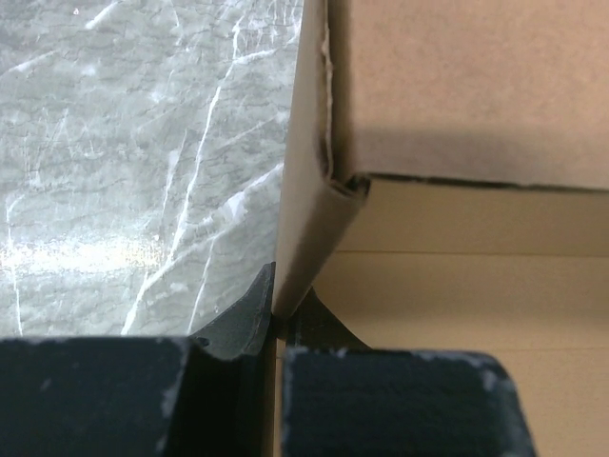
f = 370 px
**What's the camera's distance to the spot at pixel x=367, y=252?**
8.7 inches

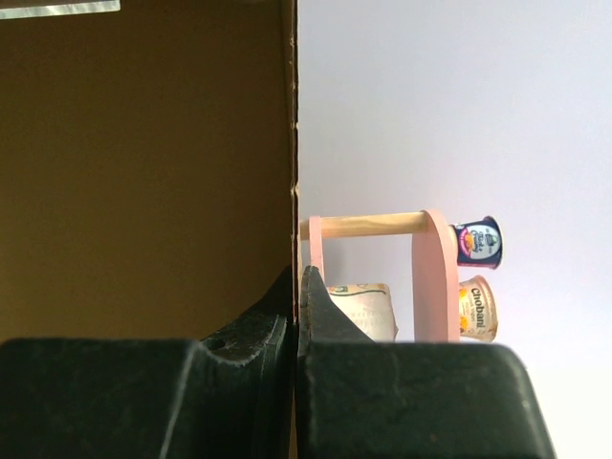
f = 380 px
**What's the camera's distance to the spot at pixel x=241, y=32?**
6.4 inches

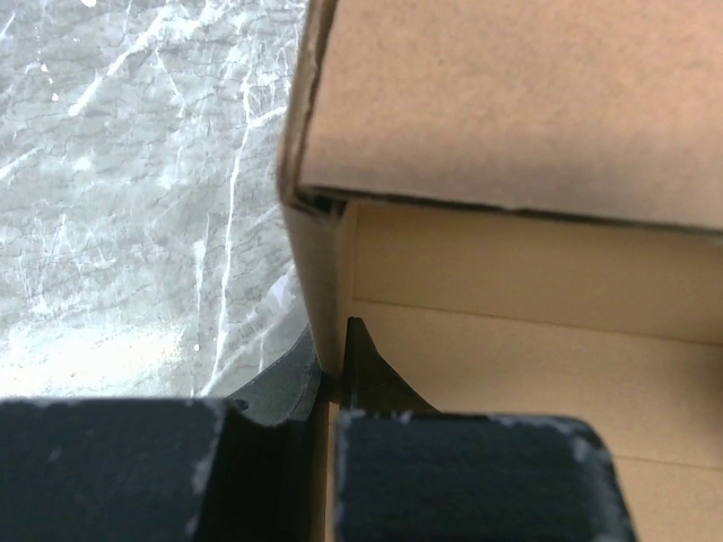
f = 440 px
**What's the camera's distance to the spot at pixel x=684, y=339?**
9.0 inches

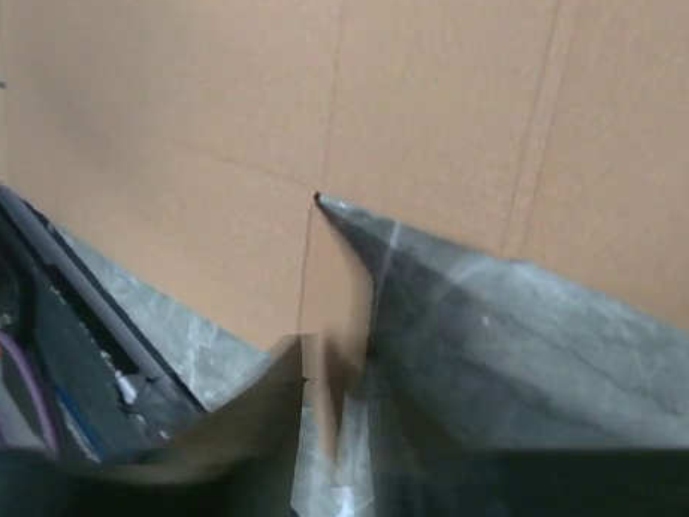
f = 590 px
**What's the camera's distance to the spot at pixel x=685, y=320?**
4.2 inches

